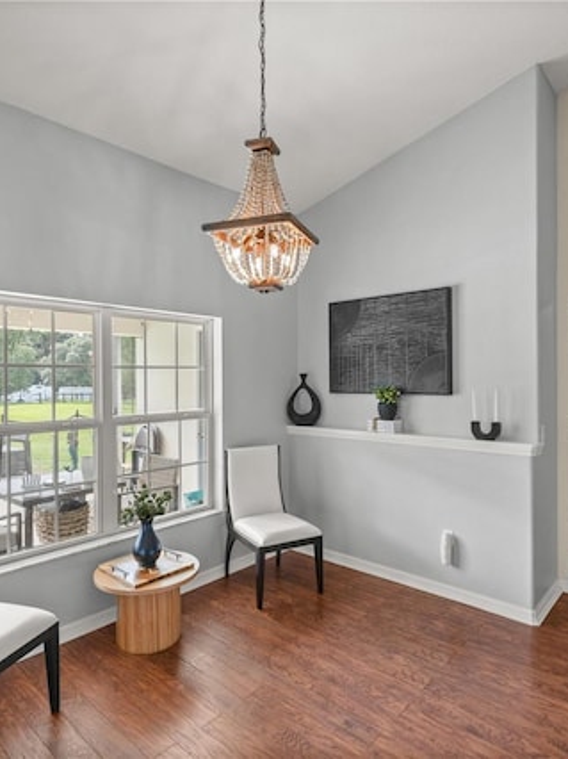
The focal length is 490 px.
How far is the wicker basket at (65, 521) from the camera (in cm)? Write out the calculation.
Edge pixels: (34, 521), (89, 521)
Real size ≈ 33.4 cm
Apparent size = 89 - 34 = 55 px
Depth = focal length × real size / apparent size = 490 × 33.4 / 55 = 297.6 cm
